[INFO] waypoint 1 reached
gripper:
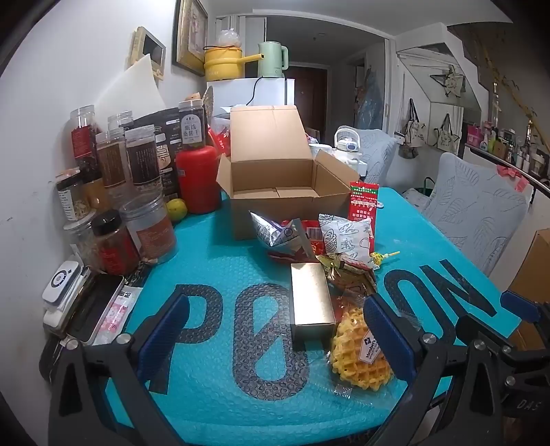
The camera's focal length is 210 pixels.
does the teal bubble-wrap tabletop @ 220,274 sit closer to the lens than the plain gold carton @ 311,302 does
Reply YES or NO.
NO
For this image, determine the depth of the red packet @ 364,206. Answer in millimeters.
approximately 364 millimetres
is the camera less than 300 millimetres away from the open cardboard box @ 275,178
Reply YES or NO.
NO
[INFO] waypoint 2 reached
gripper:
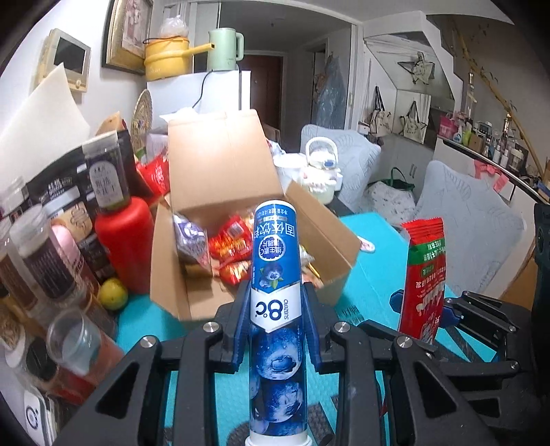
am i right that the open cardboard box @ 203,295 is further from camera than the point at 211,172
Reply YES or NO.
NO
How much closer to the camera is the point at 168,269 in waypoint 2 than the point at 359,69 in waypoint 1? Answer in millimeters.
2063 millimetres
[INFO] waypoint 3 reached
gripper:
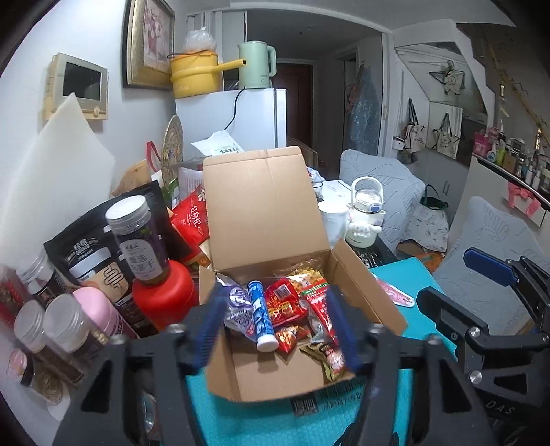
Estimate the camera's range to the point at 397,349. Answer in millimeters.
approximately 62 millimetres
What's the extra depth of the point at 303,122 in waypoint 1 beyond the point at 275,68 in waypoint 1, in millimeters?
approximately 2742 millimetres
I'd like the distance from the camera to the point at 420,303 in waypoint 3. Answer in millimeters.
approximately 101 millimetres
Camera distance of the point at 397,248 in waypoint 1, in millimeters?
approximately 369 millimetres
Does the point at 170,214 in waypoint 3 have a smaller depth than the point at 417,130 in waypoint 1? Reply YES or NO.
YES
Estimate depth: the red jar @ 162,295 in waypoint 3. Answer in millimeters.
approximately 248 millimetres
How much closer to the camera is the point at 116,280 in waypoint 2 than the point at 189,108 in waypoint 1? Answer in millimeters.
90 millimetres
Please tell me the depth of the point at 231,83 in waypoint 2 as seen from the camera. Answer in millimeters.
approximately 803 millimetres
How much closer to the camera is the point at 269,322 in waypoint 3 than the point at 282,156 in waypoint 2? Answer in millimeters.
531 millimetres
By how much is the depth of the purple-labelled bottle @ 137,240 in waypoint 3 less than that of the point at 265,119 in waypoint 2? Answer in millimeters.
3330 millimetres
